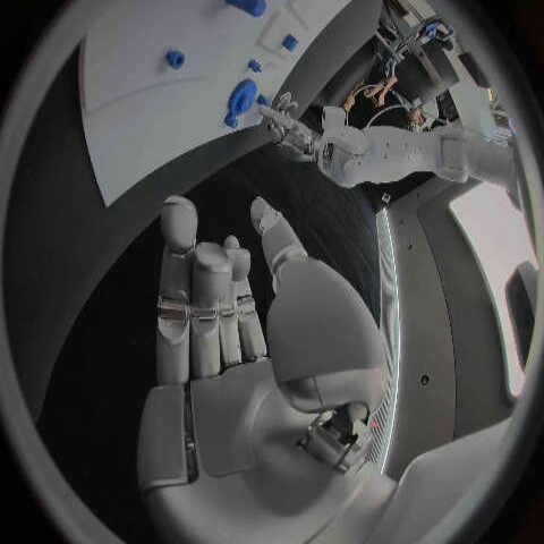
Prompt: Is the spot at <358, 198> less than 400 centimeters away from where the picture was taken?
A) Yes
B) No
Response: A

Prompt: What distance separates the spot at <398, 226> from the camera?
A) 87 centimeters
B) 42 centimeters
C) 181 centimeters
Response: C

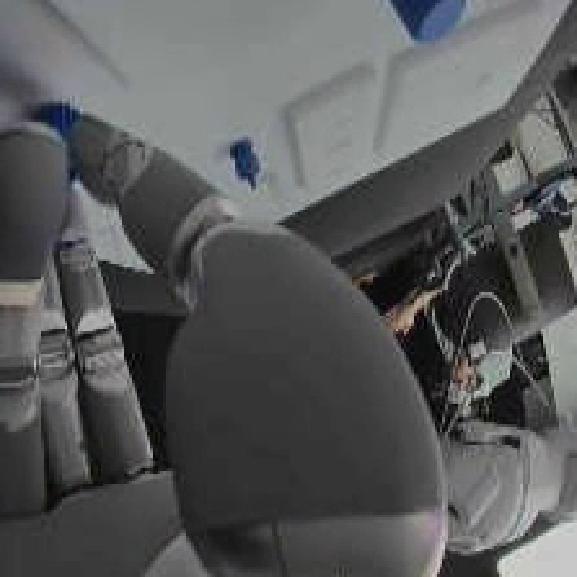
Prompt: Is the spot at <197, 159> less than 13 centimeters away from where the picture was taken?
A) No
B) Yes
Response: A

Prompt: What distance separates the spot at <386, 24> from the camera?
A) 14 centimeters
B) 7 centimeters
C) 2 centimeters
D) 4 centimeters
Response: A

